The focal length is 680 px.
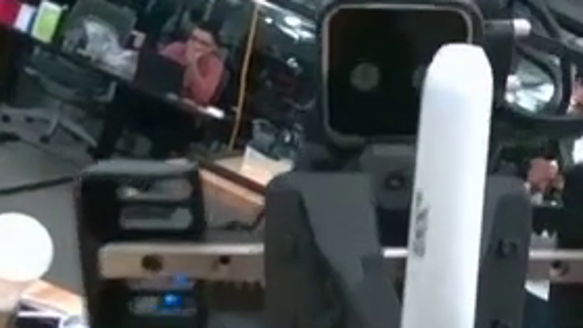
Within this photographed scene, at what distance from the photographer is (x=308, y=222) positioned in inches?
7.00

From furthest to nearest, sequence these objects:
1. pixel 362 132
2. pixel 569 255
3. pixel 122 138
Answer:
pixel 122 138, pixel 362 132, pixel 569 255

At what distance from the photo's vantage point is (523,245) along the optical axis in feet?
0.588

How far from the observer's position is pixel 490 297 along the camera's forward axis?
181 millimetres

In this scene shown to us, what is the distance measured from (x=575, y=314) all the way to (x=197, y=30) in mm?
4147

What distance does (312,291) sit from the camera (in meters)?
0.181

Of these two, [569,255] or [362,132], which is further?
[362,132]

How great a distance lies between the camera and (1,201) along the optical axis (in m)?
3.756

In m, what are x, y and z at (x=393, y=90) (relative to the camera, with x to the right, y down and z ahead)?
(0.032, -0.022, 0.212)

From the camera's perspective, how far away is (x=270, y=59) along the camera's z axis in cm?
425.0

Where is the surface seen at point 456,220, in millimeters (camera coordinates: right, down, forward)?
(24, 8, 98)

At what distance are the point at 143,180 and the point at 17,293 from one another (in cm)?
40.7

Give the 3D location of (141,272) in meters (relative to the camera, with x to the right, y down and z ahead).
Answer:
(-0.044, 0.033, 0.207)

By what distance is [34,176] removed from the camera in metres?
4.452

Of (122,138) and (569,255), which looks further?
(122,138)

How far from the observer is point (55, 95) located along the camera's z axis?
481.2 cm

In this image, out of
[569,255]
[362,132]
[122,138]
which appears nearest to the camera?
[569,255]

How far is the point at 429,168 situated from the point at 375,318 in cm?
5.6

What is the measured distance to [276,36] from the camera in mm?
4299

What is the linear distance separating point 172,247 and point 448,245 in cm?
12.4

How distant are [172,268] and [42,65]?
453.7 centimetres

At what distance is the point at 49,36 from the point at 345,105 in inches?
166.35
